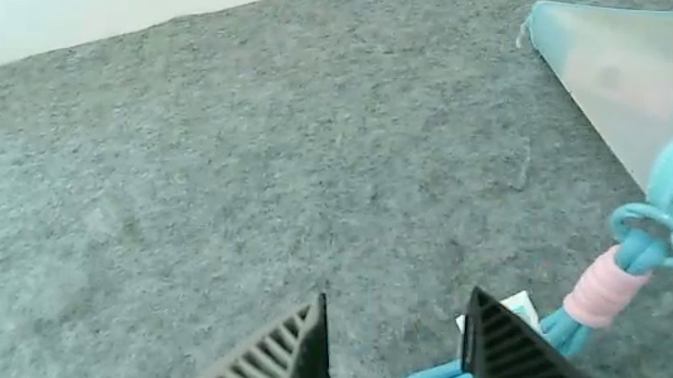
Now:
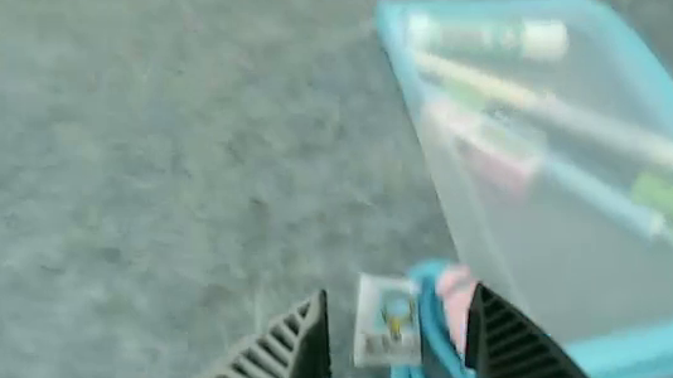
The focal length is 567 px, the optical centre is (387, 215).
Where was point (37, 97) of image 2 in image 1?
[253, 137]
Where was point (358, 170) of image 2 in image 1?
[554, 211]
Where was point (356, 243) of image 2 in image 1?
[555, 287]
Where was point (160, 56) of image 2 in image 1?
[356, 96]
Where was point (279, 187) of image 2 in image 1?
[473, 225]
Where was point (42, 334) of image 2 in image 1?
hidden
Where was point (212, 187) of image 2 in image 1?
[410, 224]
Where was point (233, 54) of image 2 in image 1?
[423, 93]
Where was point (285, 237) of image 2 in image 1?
[482, 277]
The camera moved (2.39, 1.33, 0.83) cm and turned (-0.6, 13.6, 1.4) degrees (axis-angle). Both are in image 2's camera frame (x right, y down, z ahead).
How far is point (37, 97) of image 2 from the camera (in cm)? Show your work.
In image 1: (253, 137)
Lens distortion: small
Corrected for the turn = (253, 137) rotated by (0.6, -13.6, -1.4) degrees = (97, 129)
Parallax in x = 97 - 37 = 60 px
Pixels from centre = 97 - 387 = -290 px
Depth = (focal length × move right - pixels from centre × move ahead) / parallax = (567 × 2.39 - (-290) × 0.83) / 60 = (1355.13 - (-240.7)) / 60 = 1595.83 / 60 = 26.6 cm
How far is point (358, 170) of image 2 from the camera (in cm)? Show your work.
In image 1: (554, 211)
Lens distortion: small
Corrected for the turn = (554, 211) rotated by (0.6, -13.6, -1.4) degrees = (415, 203)
Parallax in x = 415 - 358 = 57 px
Pixels from centre = 415 - 387 = 28 px
Depth = (focal length × move right - pixels from centre × move ahead) / parallax = (567 × 2.39 - 28 × 0.83) / 57 = (1355.13 - 23.24) / 57 = 1331.89 / 57 = 23.4 cm
